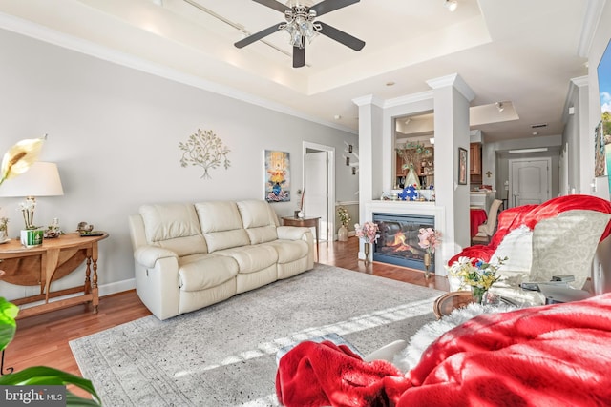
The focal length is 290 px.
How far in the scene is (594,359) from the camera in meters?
0.40

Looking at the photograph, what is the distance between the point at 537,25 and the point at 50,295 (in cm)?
515

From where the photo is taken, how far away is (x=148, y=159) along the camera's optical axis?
136 inches

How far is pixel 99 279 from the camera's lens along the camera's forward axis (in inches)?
122

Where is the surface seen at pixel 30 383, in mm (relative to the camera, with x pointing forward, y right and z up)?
(412, -392, -257)

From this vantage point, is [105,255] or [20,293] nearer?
[20,293]

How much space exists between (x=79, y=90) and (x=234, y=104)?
1.89 m

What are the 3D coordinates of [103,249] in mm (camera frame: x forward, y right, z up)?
(3117, -2179, -494)

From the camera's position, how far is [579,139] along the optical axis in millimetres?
3730

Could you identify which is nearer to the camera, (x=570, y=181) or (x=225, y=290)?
(x=225, y=290)

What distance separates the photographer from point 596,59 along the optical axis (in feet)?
7.96

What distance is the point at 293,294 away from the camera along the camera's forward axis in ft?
10.2

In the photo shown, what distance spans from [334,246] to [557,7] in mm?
4483

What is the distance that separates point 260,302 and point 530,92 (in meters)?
4.87

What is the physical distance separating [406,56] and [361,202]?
219 cm

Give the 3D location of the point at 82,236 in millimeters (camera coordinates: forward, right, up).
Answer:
(2666, -2057, -308)

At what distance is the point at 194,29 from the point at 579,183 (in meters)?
5.31

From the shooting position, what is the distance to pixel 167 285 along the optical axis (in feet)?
8.08

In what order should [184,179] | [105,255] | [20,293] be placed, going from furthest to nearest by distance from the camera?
[184,179] > [105,255] > [20,293]

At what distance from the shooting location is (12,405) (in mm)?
435

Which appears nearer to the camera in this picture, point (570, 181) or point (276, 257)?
point (276, 257)

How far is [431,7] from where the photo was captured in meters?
2.81

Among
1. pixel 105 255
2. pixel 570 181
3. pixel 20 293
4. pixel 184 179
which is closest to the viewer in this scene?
pixel 20 293
